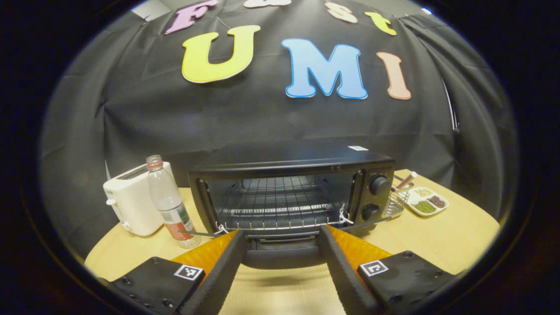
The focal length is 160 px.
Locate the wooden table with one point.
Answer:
(437, 236)

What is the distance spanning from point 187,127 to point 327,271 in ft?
2.136

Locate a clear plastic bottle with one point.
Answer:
[168, 206]

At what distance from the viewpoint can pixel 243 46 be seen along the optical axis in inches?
19.23

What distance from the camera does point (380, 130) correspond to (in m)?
0.609

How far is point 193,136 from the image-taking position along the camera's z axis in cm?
54.1

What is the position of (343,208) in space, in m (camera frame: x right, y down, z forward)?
(0.125, 0.112, 0.283)

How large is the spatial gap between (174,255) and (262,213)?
0.799 feet

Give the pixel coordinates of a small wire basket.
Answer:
(397, 202)

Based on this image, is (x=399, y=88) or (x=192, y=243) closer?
(x=192, y=243)

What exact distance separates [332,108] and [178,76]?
642 millimetres

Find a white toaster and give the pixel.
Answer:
[130,204]

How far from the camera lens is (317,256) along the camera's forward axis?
127 millimetres

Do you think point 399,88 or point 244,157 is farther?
point 399,88

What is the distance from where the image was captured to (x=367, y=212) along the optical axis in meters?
0.244

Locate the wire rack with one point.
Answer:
(276, 201)

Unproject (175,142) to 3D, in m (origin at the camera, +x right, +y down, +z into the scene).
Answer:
(-0.408, -0.067, 0.534)

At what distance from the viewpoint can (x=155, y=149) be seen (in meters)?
0.523

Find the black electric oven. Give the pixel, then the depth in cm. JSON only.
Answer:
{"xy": [301, 164], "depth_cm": 23.1}

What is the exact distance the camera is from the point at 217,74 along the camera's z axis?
1.649ft

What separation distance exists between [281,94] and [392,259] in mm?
596

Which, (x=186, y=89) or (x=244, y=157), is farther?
(x=186, y=89)

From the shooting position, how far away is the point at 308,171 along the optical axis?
0.734 feet
